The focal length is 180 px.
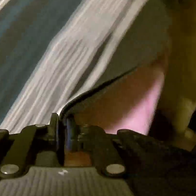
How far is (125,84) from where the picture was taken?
22.0 cm

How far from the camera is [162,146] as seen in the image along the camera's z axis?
8.2 centimetres

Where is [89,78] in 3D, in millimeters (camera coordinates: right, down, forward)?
(-10, -24, 220)

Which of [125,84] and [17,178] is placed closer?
[17,178]

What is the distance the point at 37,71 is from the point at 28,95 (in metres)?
0.035

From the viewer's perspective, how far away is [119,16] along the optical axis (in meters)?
0.236

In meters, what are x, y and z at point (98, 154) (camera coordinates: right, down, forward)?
(0.001, 0.024, 0.076)

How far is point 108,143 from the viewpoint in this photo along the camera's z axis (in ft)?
0.280

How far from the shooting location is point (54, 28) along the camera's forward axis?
241 millimetres

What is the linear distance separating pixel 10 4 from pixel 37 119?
21.7cm

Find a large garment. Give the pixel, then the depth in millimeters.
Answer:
[43, 29], 242 millimeters

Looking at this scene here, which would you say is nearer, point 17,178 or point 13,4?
point 17,178

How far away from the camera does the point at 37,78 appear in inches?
8.85

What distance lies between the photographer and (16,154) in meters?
0.069

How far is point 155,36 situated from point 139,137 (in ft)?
0.565

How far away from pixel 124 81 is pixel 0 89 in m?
0.170

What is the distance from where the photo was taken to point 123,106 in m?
0.214
